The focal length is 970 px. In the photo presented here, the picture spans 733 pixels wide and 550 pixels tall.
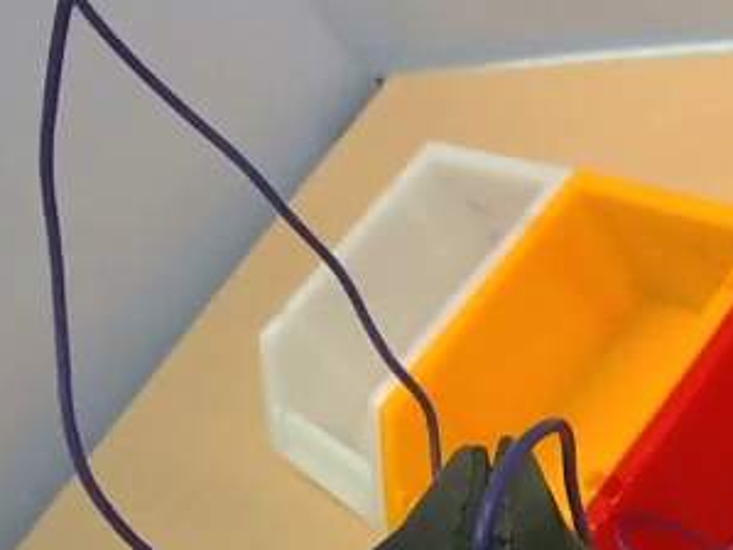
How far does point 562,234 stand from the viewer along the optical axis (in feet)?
1.415

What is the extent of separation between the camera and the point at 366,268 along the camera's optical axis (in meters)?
0.514

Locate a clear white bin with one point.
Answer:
(383,273)

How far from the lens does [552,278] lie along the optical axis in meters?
0.431

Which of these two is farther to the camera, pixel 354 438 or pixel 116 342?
pixel 116 342

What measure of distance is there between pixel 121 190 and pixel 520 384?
42.3 centimetres

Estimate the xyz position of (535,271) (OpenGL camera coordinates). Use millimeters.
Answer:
(75, 2, -427)

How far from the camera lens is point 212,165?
791 millimetres

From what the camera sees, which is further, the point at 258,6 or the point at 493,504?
the point at 258,6

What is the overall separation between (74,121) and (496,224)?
343mm

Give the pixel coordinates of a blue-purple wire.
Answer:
(55,65)

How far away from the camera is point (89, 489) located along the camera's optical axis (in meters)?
0.674

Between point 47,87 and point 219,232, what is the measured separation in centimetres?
16.5

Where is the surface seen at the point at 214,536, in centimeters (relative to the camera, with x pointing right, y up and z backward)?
(-8.5, -14.8, -56.1)

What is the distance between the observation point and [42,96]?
2.351 feet

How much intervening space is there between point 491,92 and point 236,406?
292 millimetres

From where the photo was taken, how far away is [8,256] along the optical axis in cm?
71.7

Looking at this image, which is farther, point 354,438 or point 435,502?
point 354,438

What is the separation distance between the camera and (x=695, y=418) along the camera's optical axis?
0.313 metres
